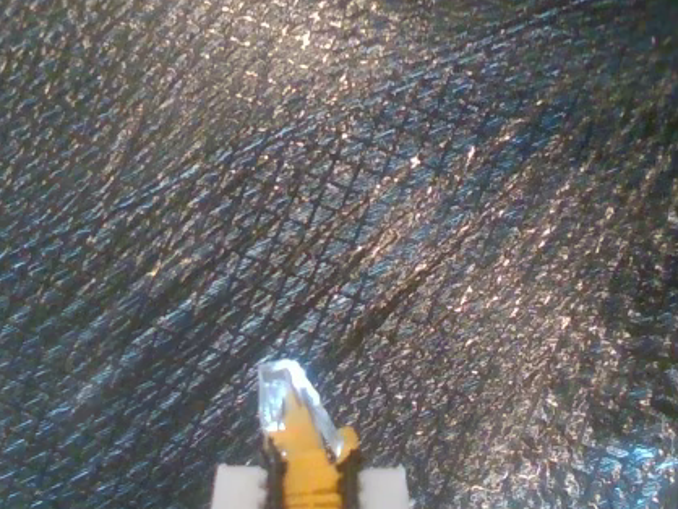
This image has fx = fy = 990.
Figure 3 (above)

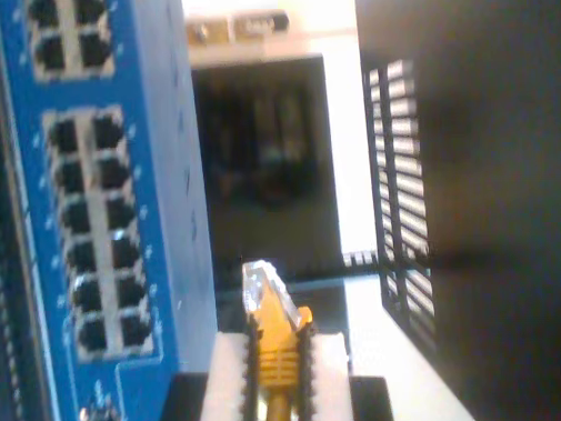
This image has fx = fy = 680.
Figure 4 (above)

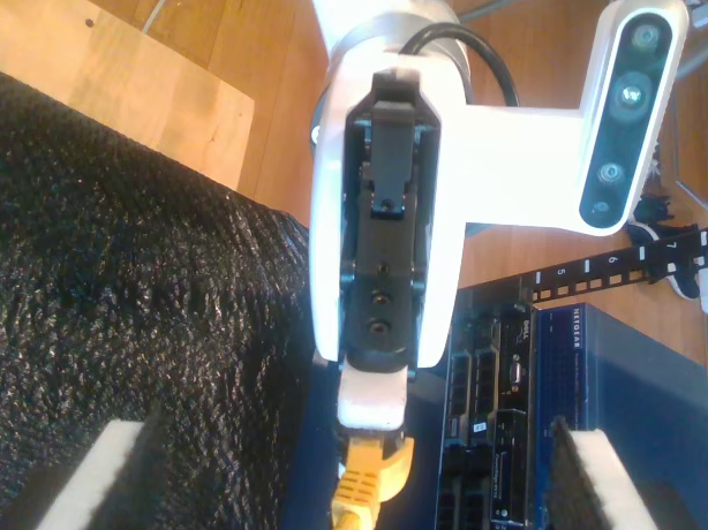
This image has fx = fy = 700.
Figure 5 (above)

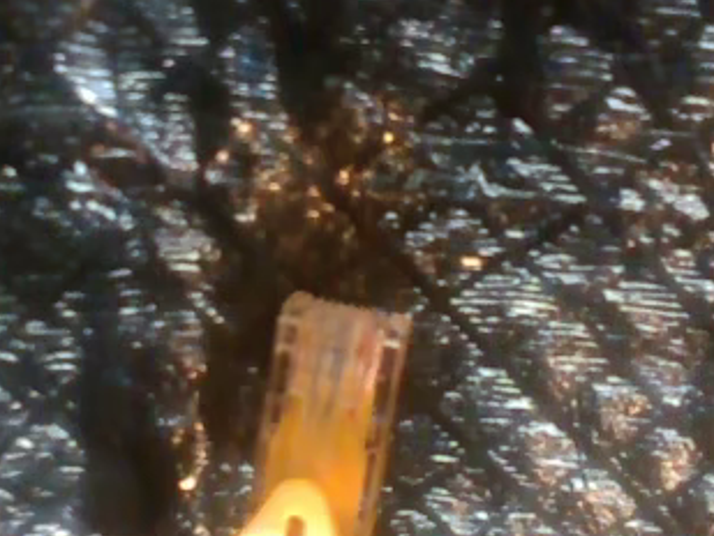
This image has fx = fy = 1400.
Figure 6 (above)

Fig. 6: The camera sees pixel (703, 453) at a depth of fifteen centimetres.
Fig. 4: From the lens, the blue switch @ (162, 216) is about twenty-four centimetres away.
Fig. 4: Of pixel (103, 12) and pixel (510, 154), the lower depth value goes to pixel (103, 12).
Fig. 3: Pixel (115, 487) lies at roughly thirty-five centimetres from the camera.
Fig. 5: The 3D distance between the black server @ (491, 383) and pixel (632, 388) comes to eleven centimetres.
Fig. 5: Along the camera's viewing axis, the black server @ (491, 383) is fifty-seven centimetres out.
